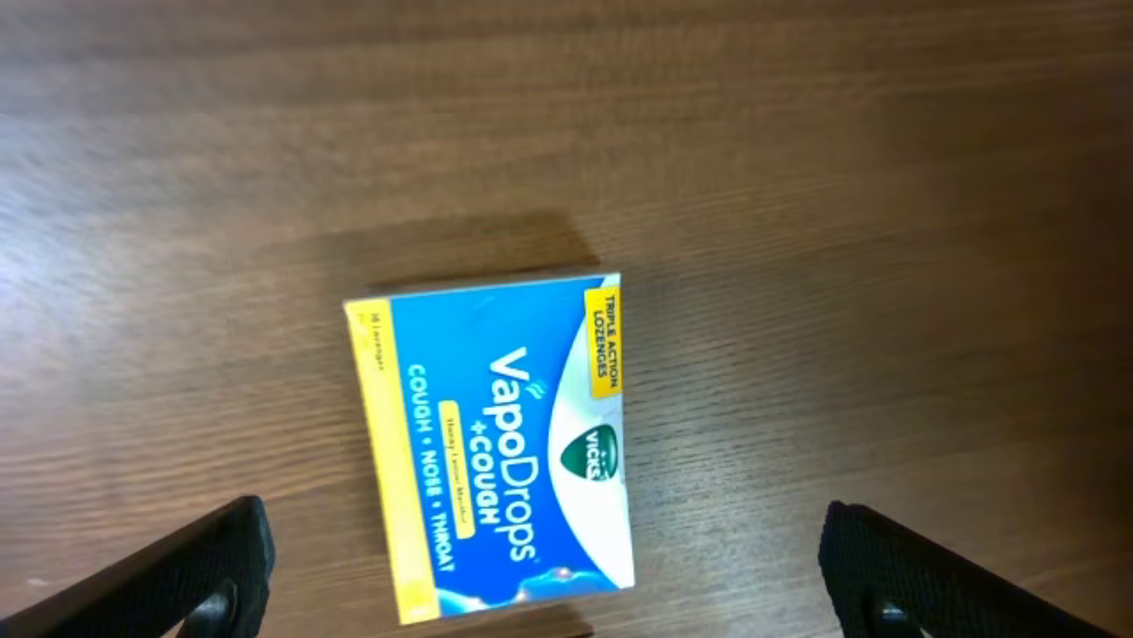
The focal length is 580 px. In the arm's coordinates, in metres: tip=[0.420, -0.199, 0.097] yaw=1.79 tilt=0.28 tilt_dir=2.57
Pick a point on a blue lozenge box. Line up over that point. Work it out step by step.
Blue lozenge box: at (489, 360)
Going straight down, the gripper lands at: (507, 368)
Error right in the picture ≈ -0.006 m
Error up in the picture ≈ 0.002 m
Picture right, in the arm's axes = (cos(yaw), sin(yaw)) = (cos(1.79), sin(1.79)) = (-0.217, 0.976)
Picture up, in the arm's axes = (-sin(yaw), cos(yaw)) = (-0.976, -0.217)
Move = error right × picture right + error up × picture up = -0.006 × (-0.217, 0.976) + 0.002 × (-0.976, -0.217) = (-0.001, -0.006) m
Target = tip + move = (0.420, -0.199) + (-0.001, -0.006) = (0.419, -0.205) m
Length of the move = √((-0.001)² + (-0.006)²) = 0.006 m
Lined up already (within 0.02 m)? 0.006 < 0.02, so yes
